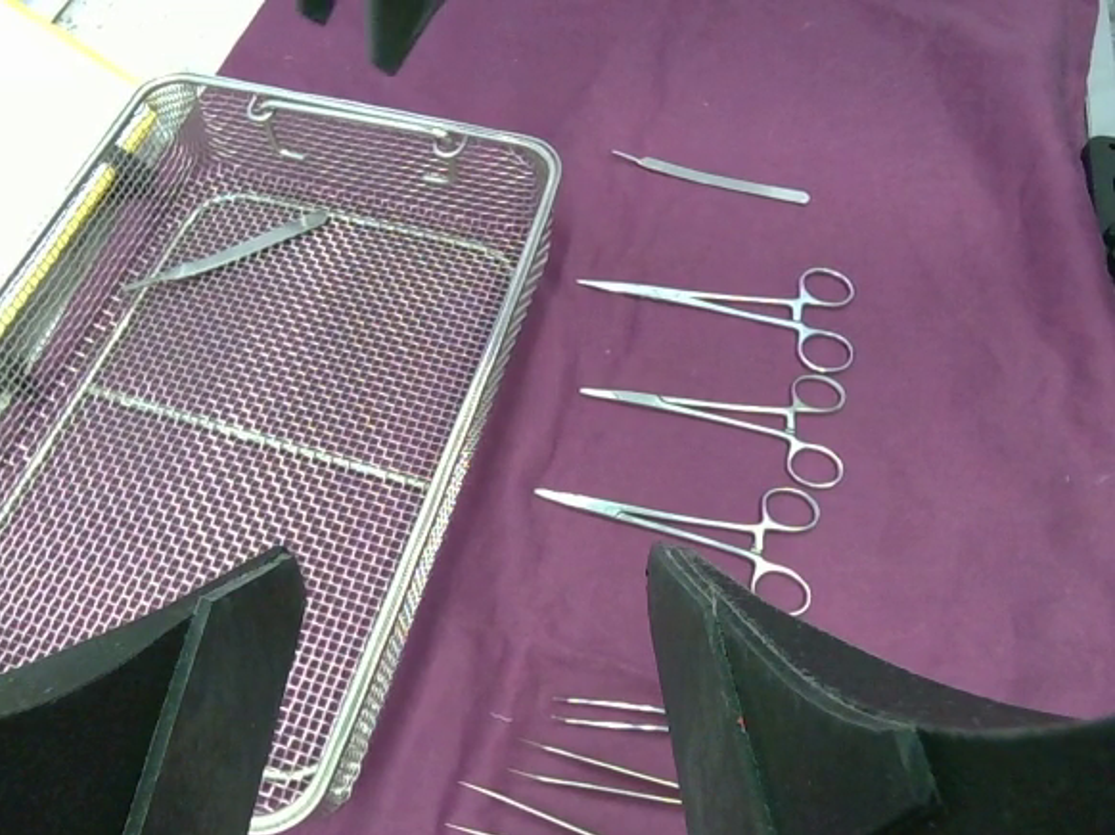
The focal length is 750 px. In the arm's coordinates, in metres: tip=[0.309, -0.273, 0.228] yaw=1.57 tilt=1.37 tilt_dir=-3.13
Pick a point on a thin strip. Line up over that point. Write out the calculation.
Thin strip: pixel (487, 793)
Going straight down, the gripper lands at: (512, 732)
Offset right in the image: about -0.011 m
Offset up in the image: about -0.025 m
Image right, in the arm's axes = (cos(yaw), sin(yaw)) = (cos(1.57), sin(1.57)) = (0.001, 1.000)
Image up, in the arm's axes = (-sin(yaw), cos(yaw)) = (-1.000, 0.001)
Move = offset right * image right + offset up * image up = -0.011 * (0.001, 1.000) + (-0.025) * (-1.000, 0.001) = (0.025, -0.011) m
Goal = tip + move = (0.309, -0.273) + (0.025, -0.011) = (0.334, -0.284) m
Length of the move = sqrt(0.025^2 + (-0.011)^2) = 0.027 m
Lined up already (within 0.02 m)? 0.027 >= 0.02, so no
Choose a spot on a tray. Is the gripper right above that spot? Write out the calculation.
Tray: pixel (112, 445)
Going straight down, the gripper lands at: (512, 732)
Offset right in the image: about -0.213 m
Offset up in the image: about 0.147 m
Image right, in the arm's axes = (cos(yaw), sin(yaw)) = (cos(1.57), sin(1.57)) = (0.001, 1.000)
Image up, in the arm's axes = (-sin(yaw), cos(yaw)) = (-1.000, 0.001)
Move = offset right * image right + offset up * image up = -0.213 * (0.001, 1.000) + 0.147 * (-1.000, 0.001) = (-0.147, -0.213) m
Goal = tip + move = (0.309, -0.273) + (-0.147, -0.213) = (0.162, -0.486) m
Length of the move = sqrt((-0.147)^2 + (-0.213)^2) = 0.259 m
Lined up (within 0.02 m)? 0.259 >= 0.02, so no
